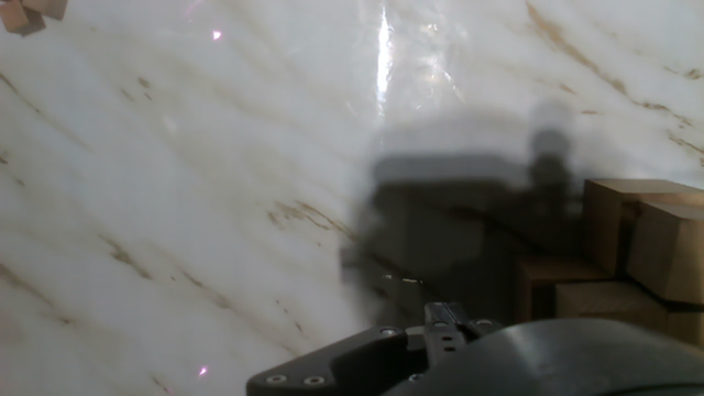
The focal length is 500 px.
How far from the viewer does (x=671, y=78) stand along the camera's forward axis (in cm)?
36.2

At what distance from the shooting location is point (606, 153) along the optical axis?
1.231 ft

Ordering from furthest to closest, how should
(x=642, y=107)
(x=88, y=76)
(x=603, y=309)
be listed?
(x=88, y=76) > (x=642, y=107) > (x=603, y=309)

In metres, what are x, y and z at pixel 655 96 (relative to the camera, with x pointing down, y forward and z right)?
(-0.076, 0.365, 0.216)

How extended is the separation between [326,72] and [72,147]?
21.6 centimetres

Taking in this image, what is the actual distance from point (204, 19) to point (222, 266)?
19.6cm

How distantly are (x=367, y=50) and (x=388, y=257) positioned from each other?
163mm

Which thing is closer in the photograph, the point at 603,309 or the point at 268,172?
the point at 603,309

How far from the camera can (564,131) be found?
1.229 ft

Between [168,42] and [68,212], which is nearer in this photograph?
[168,42]

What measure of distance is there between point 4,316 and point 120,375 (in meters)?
0.114

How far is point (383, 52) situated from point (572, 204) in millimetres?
186

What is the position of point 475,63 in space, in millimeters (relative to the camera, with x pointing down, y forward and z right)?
(-102, 370, 87)

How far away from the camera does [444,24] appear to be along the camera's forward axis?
0.367m

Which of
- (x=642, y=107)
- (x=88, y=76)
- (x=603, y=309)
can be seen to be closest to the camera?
(x=603, y=309)

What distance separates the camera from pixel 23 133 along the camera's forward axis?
405 mm

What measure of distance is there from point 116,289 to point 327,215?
7.61 inches

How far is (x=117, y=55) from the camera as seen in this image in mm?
388

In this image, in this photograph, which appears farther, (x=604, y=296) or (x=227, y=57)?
(x=227, y=57)

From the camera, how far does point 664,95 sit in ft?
1.196

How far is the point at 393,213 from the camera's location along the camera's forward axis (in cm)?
39.6

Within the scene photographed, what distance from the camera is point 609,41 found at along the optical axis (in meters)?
0.361

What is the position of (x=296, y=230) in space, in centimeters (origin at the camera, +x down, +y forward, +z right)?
(2.5, 40.4, -5.1)
